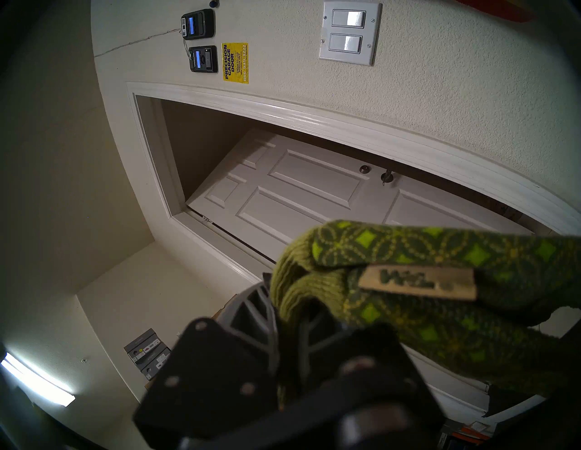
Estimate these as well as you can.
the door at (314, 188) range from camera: 132.9 cm
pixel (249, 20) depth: 45.1 cm
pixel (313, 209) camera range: 126.1 cm
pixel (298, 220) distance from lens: 125.0 cm
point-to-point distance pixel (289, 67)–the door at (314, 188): 88.6 cm
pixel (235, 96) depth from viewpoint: 59.1 cm
